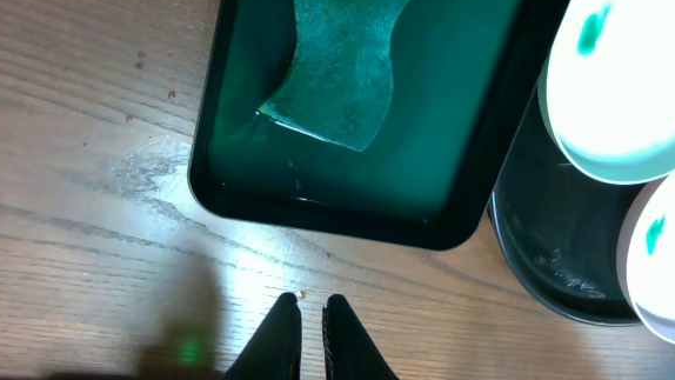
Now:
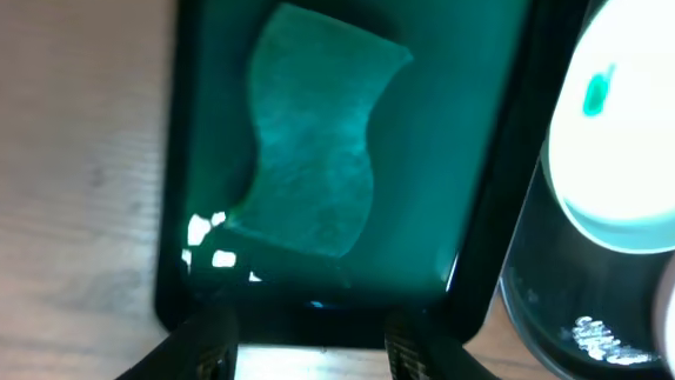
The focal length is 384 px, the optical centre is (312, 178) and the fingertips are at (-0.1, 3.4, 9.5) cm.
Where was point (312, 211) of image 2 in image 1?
[339, 103]
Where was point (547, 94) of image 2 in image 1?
[549, 24]
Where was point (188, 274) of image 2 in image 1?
[215, 161]
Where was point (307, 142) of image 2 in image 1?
[341, 37]
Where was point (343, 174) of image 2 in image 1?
[369, 73]
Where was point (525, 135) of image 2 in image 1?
[527, 61]
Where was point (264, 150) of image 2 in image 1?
[301, 43]
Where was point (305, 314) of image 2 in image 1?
[318, 209]
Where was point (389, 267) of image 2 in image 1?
[397, 178]
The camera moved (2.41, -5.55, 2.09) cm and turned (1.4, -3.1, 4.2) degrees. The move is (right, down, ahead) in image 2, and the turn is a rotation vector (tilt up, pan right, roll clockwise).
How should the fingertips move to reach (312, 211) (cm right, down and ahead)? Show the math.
Match in image 1: (339, 103)
Lens distortion: small
Without the rotation = (339, 103) rotated by (-1.4, 3.1, -4.2) degrees = (355, 110)
Shift in y = 110 - 211 = -101 px
Pixels from centre = 110 - 178 = -68 px
Depth = (focal length × move down - pixels from centre × move ahead) / shift = (384 × (-5.55) - (-68) × 2.09) / (-101) = (-2131.2 - (-142.12)) / (-101) = -1989.08 / (-101) = 19.7 cm
Right of the camera = (x - centre x) × depth / focal length = (312 - 312) × 19.7 / 384 = 0.0 cm
Down from the camera = (y - centre y) × depth / focal length = (211 - 178) × 19.7 / 384 = 1.7 cm
Offset = (right, down, depth) - fingertips = (0.0, 1.7, 19.7) - (-0.1, 3.4, 9.5) = (0.1, -1.7, 10.2) cm
Between the fingers? no
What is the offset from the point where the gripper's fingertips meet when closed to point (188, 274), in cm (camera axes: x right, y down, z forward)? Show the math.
Match in image 1: (215, 161)
Lens distortion: small
Without the rotation = (215, 161) rotated by (-1.4, 3.1, -4.2) degrees = (236, 177)
Shift in y = 177 - 274 = -97 px
Pixels from centre = 177 - 178 = -1 px
Depth = (focal length × move down - pixels from centre × move ahead) / shift = (384 × (-5.55) - (-1) × 2.09) / (-97) = (-2131.2 - (-2.09)) / (-97) = -2129.11 / (-97) = 21.9 cm
Right of the camera = (x - centre x) × depth / focal length = (188 - 312) × 21.9 / 384 = -7.1 cm
Down from the camera = (y - centre y) × depth / focal length = (274 - 178) × 21.9 / 384 = 5.5 cm
Offset = (right, down, depth) - fingertips = (-7.1, 5.5, 21.9) - (-0.1, 3.4, 9.5) = (-7.0, 2.1, 12.4) cm
Between the fingers? no
